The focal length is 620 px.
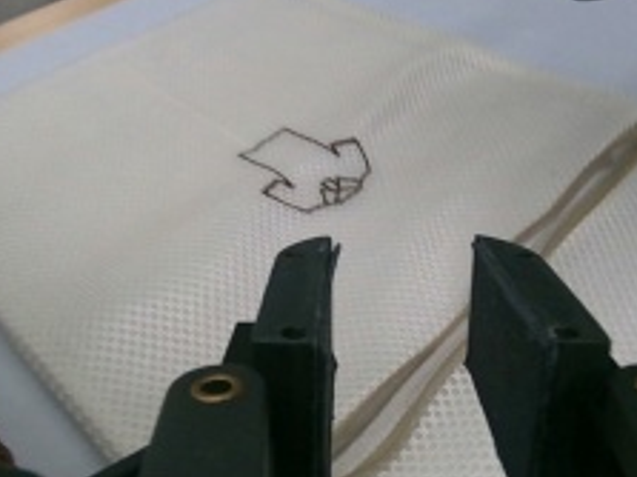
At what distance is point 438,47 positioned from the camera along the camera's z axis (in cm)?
38.0

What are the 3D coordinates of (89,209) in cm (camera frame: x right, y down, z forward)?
(-10.7, -1.3, 29.4)

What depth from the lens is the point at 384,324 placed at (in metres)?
0.23

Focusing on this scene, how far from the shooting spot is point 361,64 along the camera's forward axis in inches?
14.66

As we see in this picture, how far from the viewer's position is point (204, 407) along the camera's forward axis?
68 mm

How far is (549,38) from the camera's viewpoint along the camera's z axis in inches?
14.97

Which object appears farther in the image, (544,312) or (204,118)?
(204,118)

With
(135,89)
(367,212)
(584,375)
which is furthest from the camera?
(135,89)

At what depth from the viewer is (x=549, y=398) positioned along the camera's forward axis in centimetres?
7.3

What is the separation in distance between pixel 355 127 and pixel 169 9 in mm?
205

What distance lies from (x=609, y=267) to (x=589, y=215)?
3.0cm

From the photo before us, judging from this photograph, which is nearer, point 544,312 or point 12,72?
point 544,312

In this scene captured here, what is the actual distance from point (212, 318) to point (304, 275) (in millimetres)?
157

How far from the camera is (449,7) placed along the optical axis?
1.387 ft

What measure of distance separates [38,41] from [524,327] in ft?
1.43

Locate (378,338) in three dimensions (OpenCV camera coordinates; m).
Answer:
(0.023, 0.037, 0.229)

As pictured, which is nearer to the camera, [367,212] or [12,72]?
[367,212]

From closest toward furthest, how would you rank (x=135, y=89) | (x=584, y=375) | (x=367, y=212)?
1. (x=584, y=375)
2. (x=367, y=212)
3. (x=135, y=89)

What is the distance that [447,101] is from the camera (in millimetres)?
337

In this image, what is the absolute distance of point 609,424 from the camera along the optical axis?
68 mm

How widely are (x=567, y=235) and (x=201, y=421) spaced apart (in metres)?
0.23

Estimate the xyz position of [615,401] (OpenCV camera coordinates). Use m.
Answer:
(0.033, 0.018, 0.067)

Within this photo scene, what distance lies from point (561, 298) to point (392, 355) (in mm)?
146
